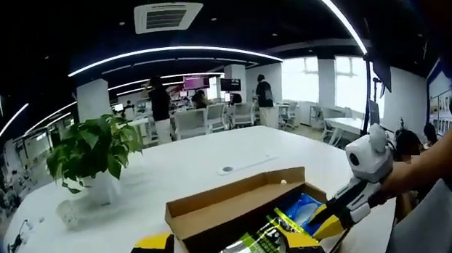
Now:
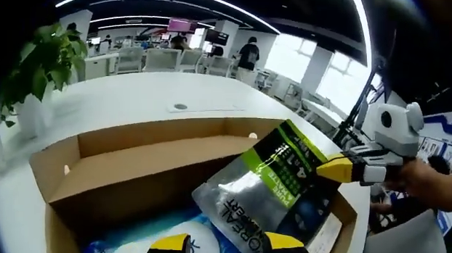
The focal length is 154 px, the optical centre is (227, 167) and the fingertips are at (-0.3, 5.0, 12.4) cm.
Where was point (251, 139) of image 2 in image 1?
[283, 185]
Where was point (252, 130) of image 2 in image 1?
[282, 178]
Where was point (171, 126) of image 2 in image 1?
[228, 188]
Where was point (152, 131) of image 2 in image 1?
[218, 194]
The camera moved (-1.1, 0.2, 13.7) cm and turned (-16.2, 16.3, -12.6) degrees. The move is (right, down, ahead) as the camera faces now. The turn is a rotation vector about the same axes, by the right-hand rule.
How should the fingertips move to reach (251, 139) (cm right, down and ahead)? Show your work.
Match in image 1: (283, 185)
Lens distortion: too large to triangulate
Depth by eye ≈ 25.4 cm
Right of the camera = (x − centre x) × depth / focal length = (251 − 227) × 25.4 / 154 = 4.0 cm
Down from the camera = (y − centre y) × depth / focal length = (139 − 167) × 25.4 / 154 = -4.6 cm
From the fingertips = (right, down, depth) − fingertips = (4.0, -4.6, 25.4) − (-0.3, 5.0, 12.4) = (4.3, -9.6, 13.0) cm
Would closing now pinch that exact spot? no
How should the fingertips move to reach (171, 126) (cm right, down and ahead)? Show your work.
Match in image 1: (228, 188)
Lens distortion: too large to triangulate
Depth by eye ≈ 24.8 cm
Right of the camera ≈ -9.7 cm
Down from the camera ≈ -7.1 cm
From the fingertips = (right, down, depth) − fingertips = (-9.7, -7.1, 24.8) − (-0.3, 5.0, 12.4) = (-9.4, -12.1, 12.4) cm
Would closing now pinch that exact spot? no
